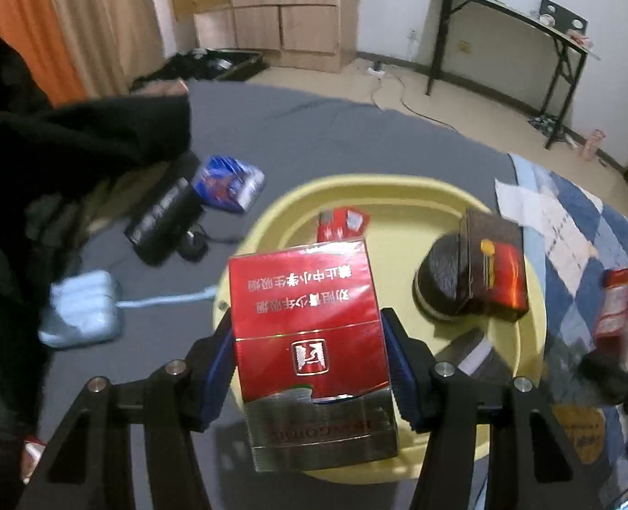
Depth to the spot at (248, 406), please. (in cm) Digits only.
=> 8.9
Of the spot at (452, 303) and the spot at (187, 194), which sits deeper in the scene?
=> spot at (187, 194)
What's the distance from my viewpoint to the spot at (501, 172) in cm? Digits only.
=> 32.2
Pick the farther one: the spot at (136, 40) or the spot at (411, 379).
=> spot at (136, 40)
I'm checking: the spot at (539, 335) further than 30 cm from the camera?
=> nope
